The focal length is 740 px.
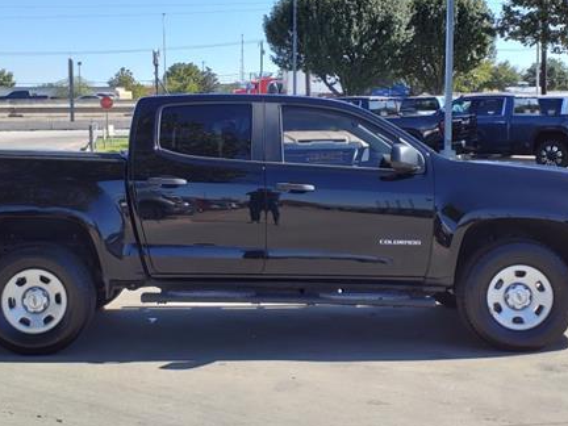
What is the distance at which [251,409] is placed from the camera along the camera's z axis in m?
4.50

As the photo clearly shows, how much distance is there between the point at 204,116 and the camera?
5559 mm

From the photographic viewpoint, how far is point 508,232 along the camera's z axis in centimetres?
567

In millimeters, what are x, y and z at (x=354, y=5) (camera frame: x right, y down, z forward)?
(3701, -10905, 38781)

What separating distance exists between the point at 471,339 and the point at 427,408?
5.02 feet

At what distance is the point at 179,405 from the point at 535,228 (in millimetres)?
2950

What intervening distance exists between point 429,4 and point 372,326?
3619 cm

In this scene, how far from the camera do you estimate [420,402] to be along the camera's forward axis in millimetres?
4634

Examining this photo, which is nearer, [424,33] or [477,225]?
[477,225]

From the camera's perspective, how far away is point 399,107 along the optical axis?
23.3 metres

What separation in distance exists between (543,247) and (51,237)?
3.67m

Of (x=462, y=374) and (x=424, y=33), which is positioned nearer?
(x=462, y=374)

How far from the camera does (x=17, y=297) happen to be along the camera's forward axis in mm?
5364

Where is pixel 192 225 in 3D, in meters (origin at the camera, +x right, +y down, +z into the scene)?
(-0.67, 0.09, 5.37)

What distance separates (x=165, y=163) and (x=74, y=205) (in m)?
0.72

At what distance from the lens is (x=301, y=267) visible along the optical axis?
5.46 metres

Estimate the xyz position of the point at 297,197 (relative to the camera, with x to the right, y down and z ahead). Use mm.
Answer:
(99, -110, 5368)

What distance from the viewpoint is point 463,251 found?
565cm

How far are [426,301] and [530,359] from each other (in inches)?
32.6

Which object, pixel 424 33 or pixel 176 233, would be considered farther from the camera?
pixel 424 33

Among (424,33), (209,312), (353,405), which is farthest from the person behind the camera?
(424,33)

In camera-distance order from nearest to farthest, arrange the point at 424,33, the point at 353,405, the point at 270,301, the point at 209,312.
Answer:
the point at 353,405, the point at 270,301, the point at 209,312, the point at 424,33

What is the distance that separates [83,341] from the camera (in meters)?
5.85
